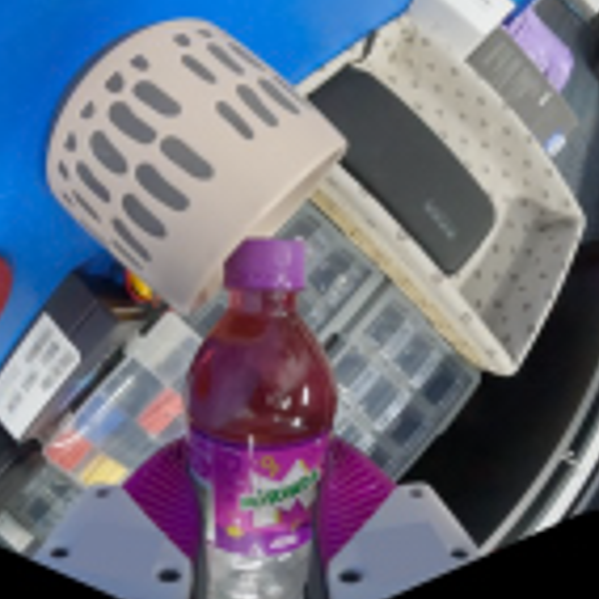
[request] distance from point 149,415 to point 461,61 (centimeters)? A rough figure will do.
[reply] 50 cm
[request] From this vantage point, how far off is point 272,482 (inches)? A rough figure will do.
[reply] 4 in
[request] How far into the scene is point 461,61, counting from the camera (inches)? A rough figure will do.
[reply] 13 in
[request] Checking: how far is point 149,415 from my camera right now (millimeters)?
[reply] 293 mm
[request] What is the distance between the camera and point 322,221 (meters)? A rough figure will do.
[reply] 0.39 m
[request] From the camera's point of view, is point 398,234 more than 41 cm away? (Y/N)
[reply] N
